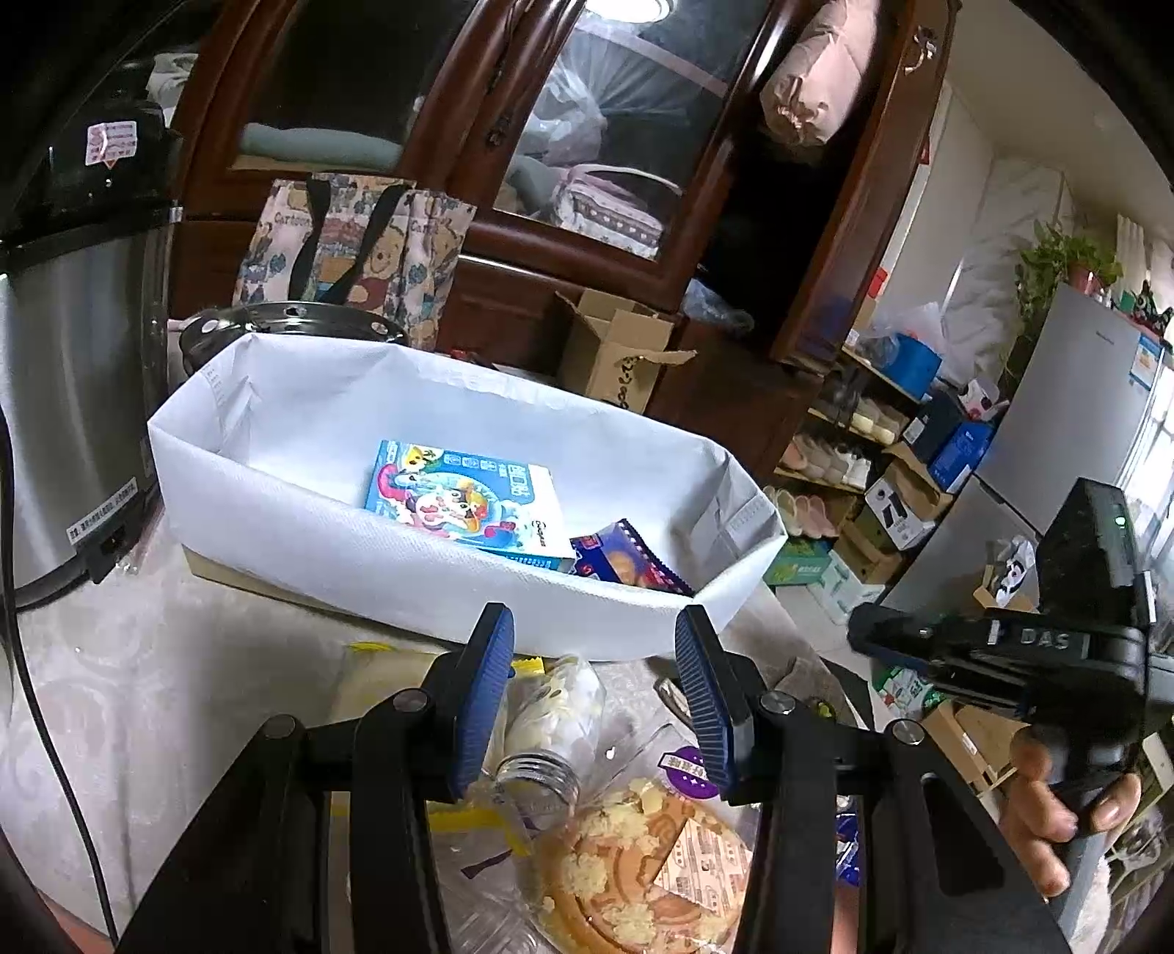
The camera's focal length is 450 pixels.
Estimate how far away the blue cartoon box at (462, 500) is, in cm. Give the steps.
True size ≈ 10.6 cm
Endpoints: (370, 481), (563, 521)
Size in pixels = √((563 - 370)² + (521 - 481)²) = 197 px
Depth = focal length × true size / size in pixels = 450 × 10.6 / 197 = 24.2 cm
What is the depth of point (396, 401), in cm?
26.0
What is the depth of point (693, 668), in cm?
9.8
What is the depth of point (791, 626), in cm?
35.0
